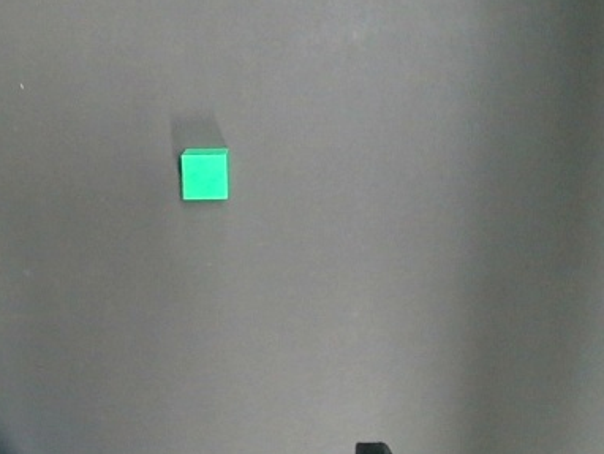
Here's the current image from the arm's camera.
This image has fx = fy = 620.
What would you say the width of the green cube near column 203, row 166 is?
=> Around 3.7cm across.
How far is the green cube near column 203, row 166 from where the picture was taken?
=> The camera is 47.4cm from the green cube near column 203, row 166.
